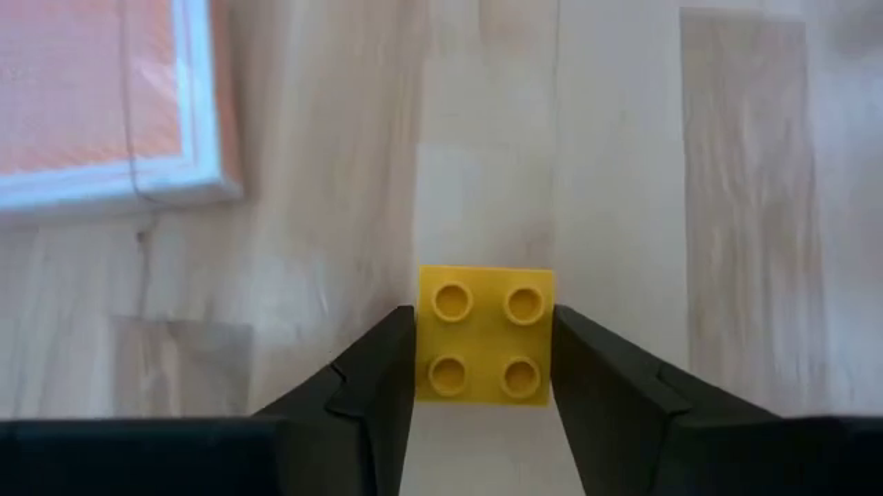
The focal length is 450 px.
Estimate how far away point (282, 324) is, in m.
0.13
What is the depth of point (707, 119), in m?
0.15
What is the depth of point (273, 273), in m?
0.13
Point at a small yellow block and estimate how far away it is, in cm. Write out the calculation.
Pixel: (483, 360)
Endpoints: (481, 401), (487, 267)
Size in pixels = sqrt((487 - 481)^2 + (401 - 267)^2) = 134 px
Real size ≈ 3.1 cm
Depth = focal length * real size / size in pixels = 450 * 3.1 / 134 = 10.4 cm
